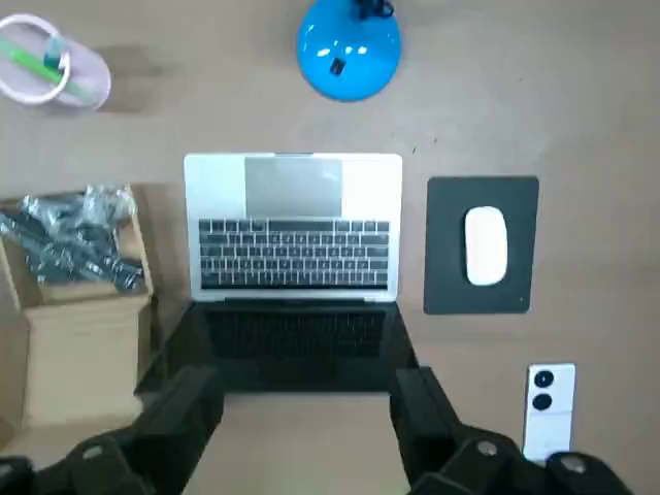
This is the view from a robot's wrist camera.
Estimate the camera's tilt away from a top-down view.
about 10°
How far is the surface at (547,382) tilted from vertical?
about 89°
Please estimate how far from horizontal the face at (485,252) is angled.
about 4°
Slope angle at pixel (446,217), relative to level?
about 1°
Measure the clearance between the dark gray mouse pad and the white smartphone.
about 8.8cm
